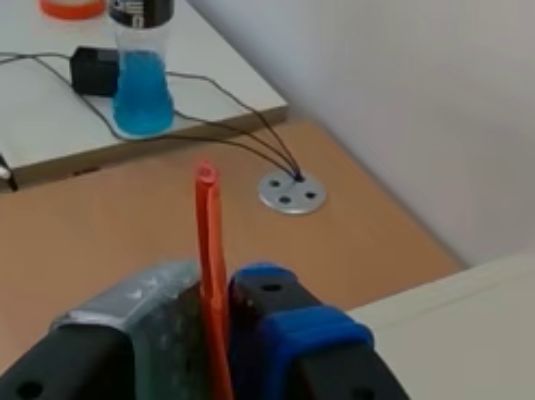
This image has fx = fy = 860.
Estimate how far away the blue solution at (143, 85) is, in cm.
95.7
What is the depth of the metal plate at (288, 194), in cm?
95.0
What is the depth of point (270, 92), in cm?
106.2
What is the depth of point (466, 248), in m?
0.873
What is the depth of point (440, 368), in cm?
47.4
